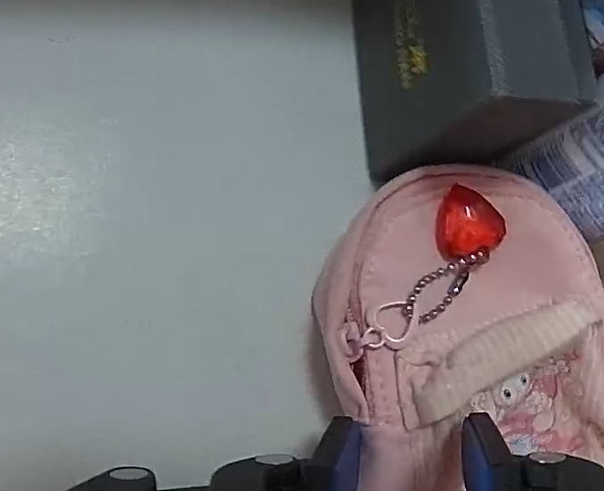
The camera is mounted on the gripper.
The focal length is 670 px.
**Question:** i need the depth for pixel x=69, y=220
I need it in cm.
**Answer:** roughly 17.4cm

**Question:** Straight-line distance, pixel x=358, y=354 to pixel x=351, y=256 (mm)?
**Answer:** roughly 25mm

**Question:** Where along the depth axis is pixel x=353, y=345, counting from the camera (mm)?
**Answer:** roughly 163mm

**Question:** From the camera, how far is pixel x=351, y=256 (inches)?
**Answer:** roughly 6.7in

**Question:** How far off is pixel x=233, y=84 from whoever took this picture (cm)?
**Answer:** roughly 19.7cm

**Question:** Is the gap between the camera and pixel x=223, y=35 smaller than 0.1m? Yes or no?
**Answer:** no

